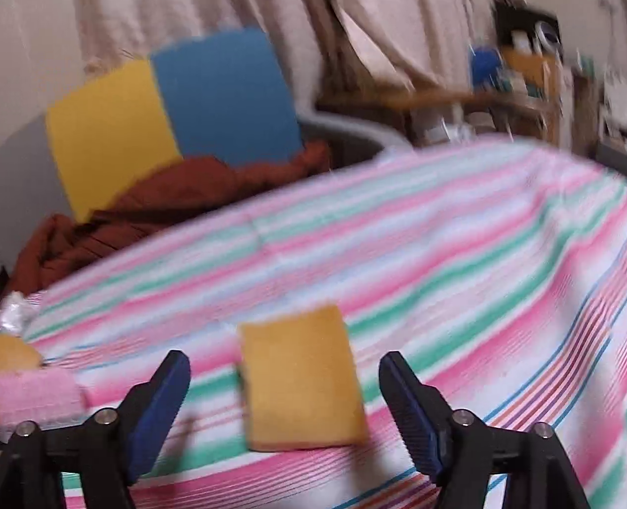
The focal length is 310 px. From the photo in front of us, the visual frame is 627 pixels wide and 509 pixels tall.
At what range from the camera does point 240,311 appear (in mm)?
217

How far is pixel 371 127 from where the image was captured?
2.123 feet

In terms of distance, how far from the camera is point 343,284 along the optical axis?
0.23 metres

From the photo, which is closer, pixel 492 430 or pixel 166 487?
pixel 492 430

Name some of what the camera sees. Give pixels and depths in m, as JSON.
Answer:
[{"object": "yellow sponge", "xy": [302, 380], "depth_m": 0.130}]

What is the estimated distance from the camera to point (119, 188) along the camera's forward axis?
74.0 centimetres

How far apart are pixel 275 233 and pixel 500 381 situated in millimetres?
234

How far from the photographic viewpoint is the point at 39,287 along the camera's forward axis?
376mm

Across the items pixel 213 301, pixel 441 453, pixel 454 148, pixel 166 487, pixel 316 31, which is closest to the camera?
pixel 441 453

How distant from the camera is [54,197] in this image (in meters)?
0.66

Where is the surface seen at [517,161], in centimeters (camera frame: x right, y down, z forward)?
(30.6, -14.1, 36.7)

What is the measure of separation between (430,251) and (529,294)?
8.9 cm

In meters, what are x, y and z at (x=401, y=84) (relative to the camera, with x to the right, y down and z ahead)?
(0.334, -0.622, 0.964)

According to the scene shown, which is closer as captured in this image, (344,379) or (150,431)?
(150,431)

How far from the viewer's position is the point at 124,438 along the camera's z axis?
57 mm

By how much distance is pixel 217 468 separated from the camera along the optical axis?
0.395ft

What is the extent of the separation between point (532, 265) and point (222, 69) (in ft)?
2.99

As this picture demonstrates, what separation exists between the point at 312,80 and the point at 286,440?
1.16 metres
